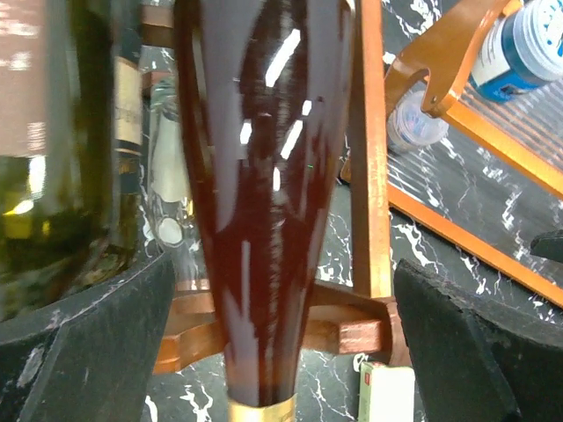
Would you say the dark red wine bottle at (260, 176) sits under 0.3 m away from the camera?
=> yes
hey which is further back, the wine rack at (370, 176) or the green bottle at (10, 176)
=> That would be the wine rack.
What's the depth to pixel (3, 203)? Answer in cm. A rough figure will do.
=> It's roughly 12 cm from the lens.
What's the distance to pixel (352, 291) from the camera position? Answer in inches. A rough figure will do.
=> Estimated at 8 in.
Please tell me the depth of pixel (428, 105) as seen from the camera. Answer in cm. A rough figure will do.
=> Estimated at 32 cm.
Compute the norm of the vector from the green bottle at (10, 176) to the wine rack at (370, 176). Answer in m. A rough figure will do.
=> About 0.15 m, straight-line.
